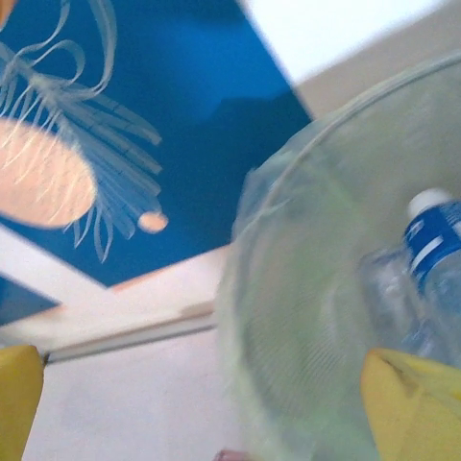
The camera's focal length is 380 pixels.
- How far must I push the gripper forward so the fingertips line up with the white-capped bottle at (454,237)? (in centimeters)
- roughly 14 cm
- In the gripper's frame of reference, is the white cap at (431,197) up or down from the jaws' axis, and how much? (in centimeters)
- 3 cm down
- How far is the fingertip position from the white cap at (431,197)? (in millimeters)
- roughly 270 mm
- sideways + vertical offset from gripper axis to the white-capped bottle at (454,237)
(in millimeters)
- 160 mm right, 38 mm down
